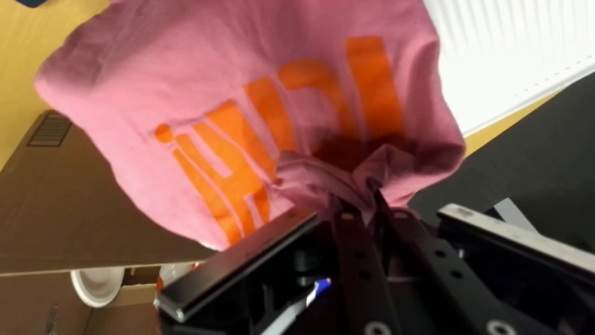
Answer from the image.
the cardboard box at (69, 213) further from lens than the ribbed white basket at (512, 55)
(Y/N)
Y
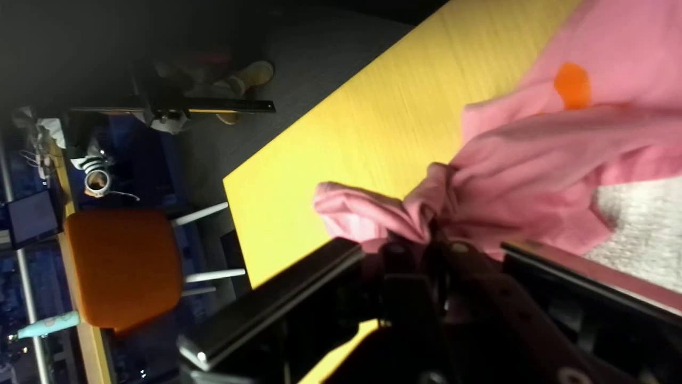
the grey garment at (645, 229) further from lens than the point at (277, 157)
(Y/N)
N
